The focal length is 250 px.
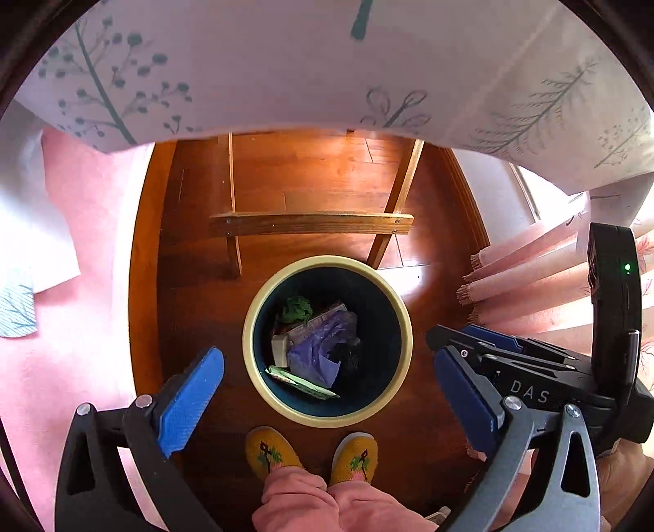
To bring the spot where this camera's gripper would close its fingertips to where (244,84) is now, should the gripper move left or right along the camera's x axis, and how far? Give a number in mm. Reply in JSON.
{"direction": "left", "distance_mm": 33}

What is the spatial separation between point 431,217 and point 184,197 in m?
0.739

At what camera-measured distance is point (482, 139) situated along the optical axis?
0.371 ft

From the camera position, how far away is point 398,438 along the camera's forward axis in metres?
0.538

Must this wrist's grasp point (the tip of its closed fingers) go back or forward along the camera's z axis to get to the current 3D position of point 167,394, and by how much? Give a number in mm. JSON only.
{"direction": "back", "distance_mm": 62}

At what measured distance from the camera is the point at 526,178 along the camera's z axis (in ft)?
2.003

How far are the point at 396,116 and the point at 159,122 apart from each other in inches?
4.51

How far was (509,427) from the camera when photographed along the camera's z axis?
5.1 centimetres

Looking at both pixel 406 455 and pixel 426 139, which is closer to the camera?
pixel 426 139

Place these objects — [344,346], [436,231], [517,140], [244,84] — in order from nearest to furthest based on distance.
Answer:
[244,84]
[517,140]
[344,346]
[436,231]

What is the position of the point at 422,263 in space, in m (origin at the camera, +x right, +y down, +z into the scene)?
(0.279, -0.038, 0.689)

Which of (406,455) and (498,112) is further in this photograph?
(406,455)

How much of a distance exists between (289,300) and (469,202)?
2.291 feet

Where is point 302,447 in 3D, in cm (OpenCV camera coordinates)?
(-5.6, 40.3, 49.4)

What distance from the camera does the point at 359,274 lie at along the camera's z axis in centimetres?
37.4

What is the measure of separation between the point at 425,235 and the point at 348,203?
0.256 metres

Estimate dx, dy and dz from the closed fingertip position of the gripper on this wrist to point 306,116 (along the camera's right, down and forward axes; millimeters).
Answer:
(-9, -111, -29)

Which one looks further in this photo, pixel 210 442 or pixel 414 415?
pixel 414 415

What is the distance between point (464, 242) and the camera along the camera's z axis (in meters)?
0.757

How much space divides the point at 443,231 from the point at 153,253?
0.786 meters

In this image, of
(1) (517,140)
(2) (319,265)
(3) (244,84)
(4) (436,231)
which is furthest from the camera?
(4) (436,231)

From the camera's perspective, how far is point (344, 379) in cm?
39.6

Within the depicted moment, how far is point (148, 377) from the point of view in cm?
28.0

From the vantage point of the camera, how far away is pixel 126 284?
0.804ft

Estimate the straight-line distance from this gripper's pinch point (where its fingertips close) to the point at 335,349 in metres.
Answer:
0.302

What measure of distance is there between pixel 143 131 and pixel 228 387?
53.7 cm

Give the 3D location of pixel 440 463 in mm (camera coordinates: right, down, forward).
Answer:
(339, 552, 538)
